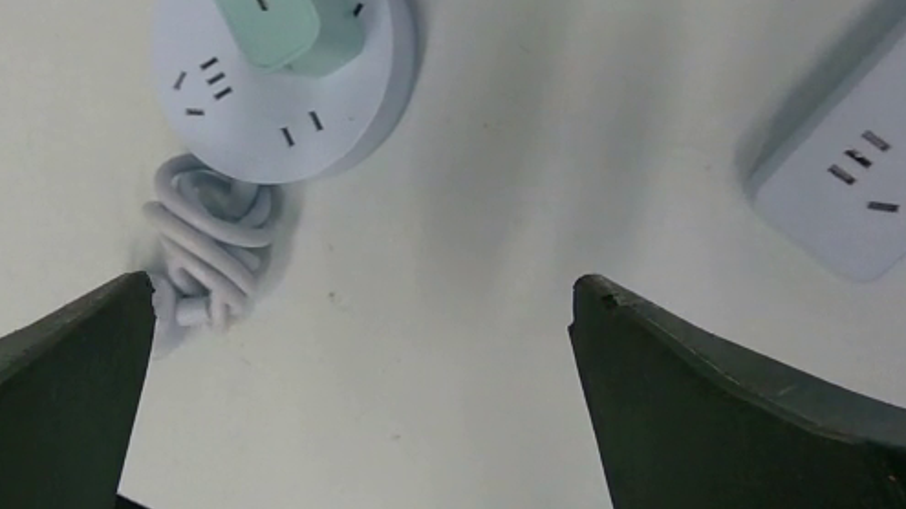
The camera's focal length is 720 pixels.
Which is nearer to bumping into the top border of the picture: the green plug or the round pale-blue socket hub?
the green plug
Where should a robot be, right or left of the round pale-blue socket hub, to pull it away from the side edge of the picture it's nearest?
right
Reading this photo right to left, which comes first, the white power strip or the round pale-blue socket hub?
the white power strip
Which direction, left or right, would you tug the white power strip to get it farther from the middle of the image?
right
